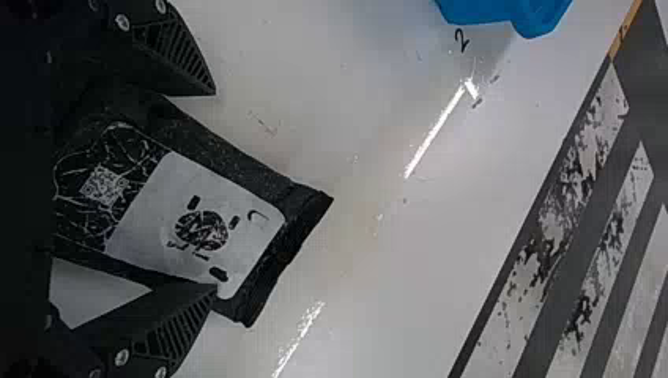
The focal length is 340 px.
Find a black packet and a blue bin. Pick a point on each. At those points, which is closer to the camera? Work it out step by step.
Black packet: pixel (136, 150), depth ≈ 15.3 cm
Blue bin: pixel (534, 16), depth ≈ 22.4 cm
Comparison: 15.3 < 22.4
Answer: black packet
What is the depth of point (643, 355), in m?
2.695
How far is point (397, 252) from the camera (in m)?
0.272
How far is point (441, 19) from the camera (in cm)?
28.4
